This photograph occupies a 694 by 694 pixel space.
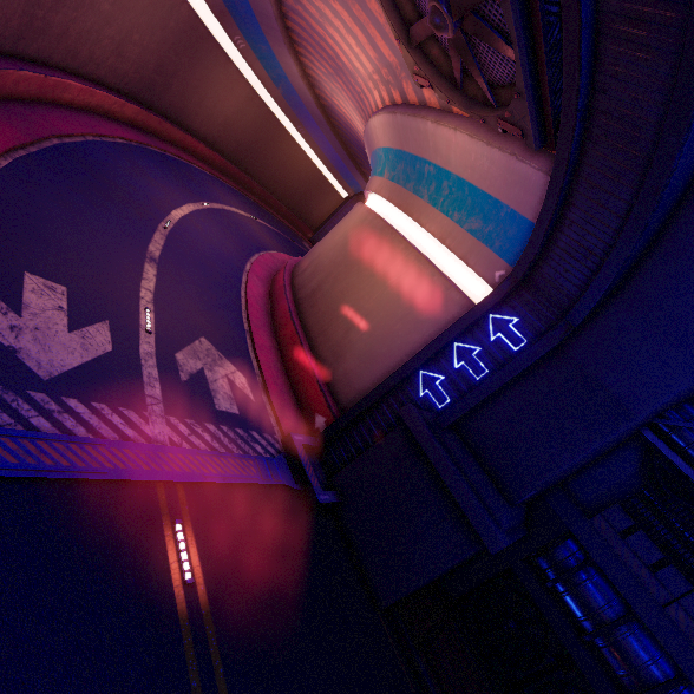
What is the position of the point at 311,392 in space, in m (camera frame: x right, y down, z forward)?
(-1.47, 1.80, 15.12)

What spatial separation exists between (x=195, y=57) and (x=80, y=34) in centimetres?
1068

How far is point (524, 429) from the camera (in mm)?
10731

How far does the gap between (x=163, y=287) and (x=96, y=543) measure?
30.8 ft

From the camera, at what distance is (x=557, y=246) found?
10.4 metres

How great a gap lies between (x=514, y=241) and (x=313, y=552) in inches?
434

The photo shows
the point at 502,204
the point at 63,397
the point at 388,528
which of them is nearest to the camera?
the point at 63,397

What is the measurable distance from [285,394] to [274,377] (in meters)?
0.89

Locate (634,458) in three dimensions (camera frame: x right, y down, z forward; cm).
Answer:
(956, 370, 1300)

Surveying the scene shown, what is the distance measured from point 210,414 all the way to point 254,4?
2437 centimetres

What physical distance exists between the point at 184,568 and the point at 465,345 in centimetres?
952

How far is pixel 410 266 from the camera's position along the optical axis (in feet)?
51.1

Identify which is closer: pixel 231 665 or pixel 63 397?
pixel 231 665

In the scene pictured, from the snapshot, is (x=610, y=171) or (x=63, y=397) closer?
(x=63, y=397)

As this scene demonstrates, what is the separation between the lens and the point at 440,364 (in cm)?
1248

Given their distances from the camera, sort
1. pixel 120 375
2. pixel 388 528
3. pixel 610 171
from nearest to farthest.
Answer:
pixel 610 171 → pixel 120 375 → pixel 388 528

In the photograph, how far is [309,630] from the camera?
27.8 ft

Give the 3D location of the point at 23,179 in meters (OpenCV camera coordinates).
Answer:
(-9.95, -5.13, 11.16)

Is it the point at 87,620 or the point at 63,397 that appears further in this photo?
the point at 63,397

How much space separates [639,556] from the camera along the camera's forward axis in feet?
38.3

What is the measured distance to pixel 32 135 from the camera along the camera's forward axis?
516 inches

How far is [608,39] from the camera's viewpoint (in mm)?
6323

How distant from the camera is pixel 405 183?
57.8ft
